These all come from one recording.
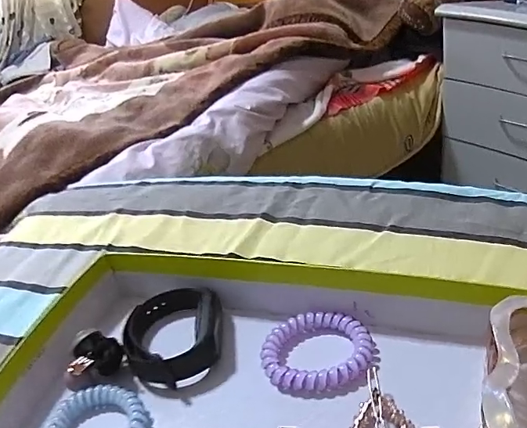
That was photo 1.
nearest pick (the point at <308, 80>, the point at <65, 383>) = the point at <65, 383>
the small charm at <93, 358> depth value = 232 millimetres
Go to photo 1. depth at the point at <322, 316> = 239 millimetres
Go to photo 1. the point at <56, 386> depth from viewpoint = 238 millimetres
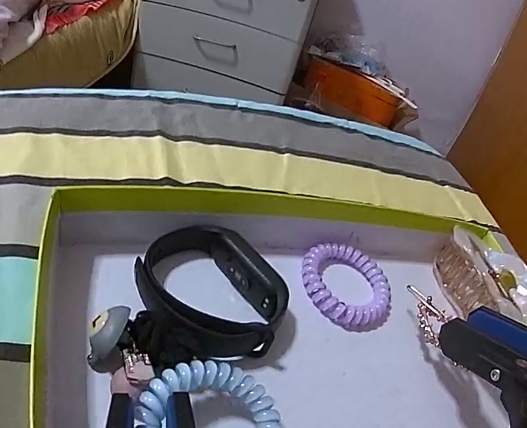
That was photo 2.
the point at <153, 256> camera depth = 172 millimetres
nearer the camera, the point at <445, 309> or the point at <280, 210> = the point at <280, 210>
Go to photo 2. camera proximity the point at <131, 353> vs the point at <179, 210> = the point at <131, 353>
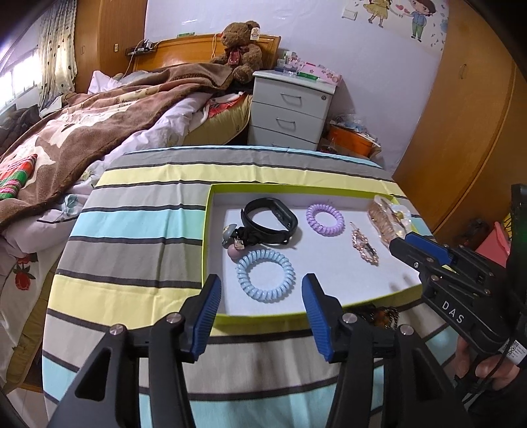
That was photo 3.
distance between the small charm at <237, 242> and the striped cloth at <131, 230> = 130 millimetres
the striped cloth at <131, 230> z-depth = 206 millimetres
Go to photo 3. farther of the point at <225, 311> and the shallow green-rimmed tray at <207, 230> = the shallow green-rimmed tray at <207, 230>
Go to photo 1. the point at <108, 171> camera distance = 655 millimetres
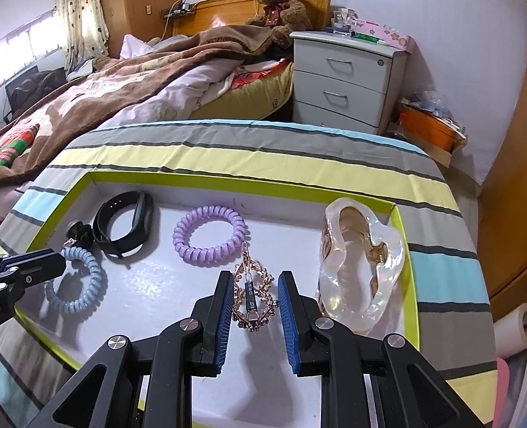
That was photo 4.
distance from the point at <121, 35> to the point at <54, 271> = 2421 millimetres
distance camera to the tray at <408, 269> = 118 millimetres
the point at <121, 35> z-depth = 1421 millimetres
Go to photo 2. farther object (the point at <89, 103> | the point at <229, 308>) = the point at <89, 103>
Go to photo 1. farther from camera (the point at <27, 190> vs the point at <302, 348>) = the point at <27, 190>
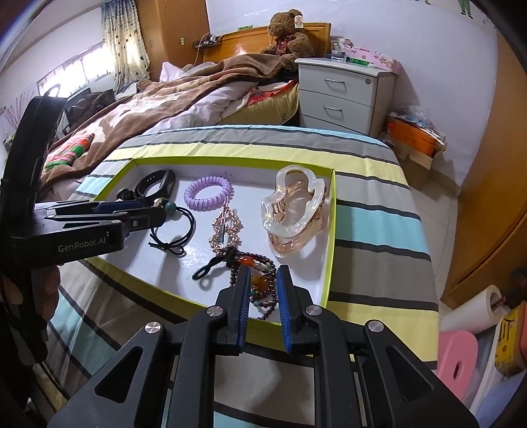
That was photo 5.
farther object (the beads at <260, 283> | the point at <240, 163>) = the point at <240, 163>
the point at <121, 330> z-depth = 127 millimetres
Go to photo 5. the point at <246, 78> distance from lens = 783 millimetres
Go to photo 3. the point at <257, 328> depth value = 161 millimetres
